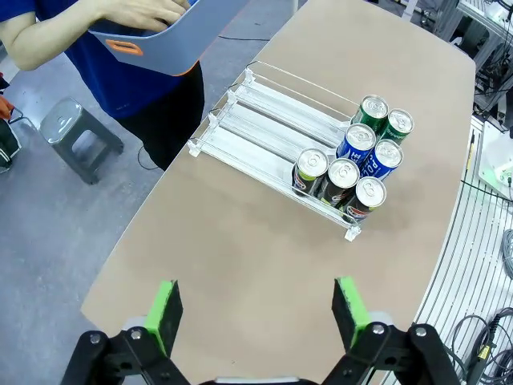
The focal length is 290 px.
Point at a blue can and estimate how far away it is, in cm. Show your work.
Pixel: (358, 142)
Edges: (344, 137), (369, 150)
Span in the image = √((369 - 344)² + (150 - 137)²) = 28 px
Actual span ≈ 4.6 cm
Depth = focal length × actual span / span in the image = 290 × 4.6 / 28 = 47.6 cm
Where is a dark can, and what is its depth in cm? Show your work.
Pixel: (342, 176)
Edges: (326, 175), (352, 189)
Span in the image = √((352 - 326)² + (189 - 175)²) = 30 px
Actual span ≈ 4.7 cm
Depth = focal length × actual span / span in the image = 290 × 4.7 / 30 = 45.4 cm
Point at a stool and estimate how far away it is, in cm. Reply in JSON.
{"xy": [68, 119], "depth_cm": 119.3}
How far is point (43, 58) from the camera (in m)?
0.36
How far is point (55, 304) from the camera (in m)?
1.28
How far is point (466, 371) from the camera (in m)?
0.52
